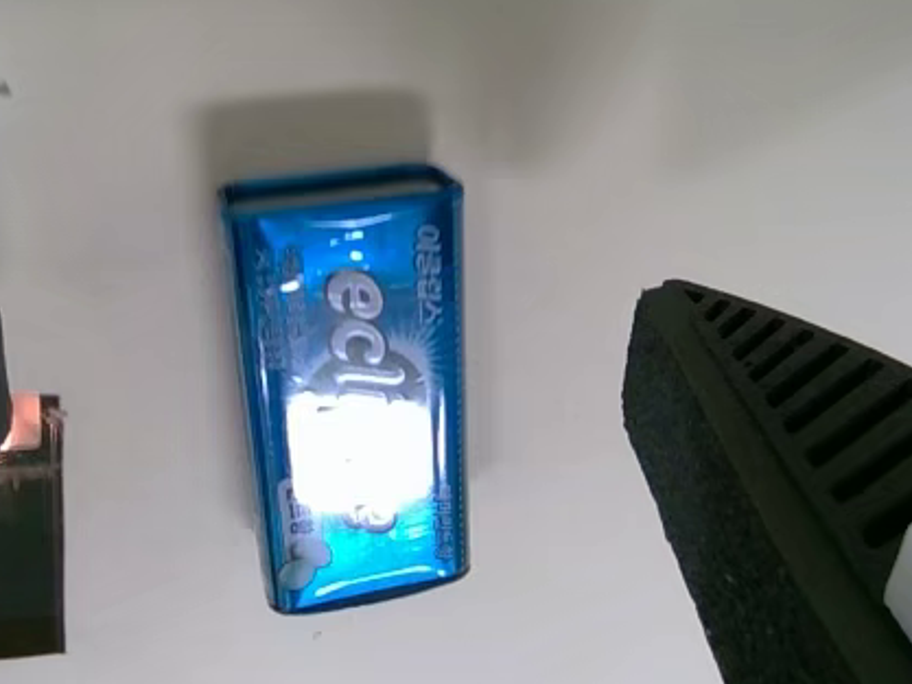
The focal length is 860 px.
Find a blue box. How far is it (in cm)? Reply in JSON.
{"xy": [351, 394], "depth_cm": 14.8}
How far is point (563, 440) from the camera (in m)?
0.179
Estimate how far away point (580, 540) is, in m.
0.190
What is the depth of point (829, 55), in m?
0.162
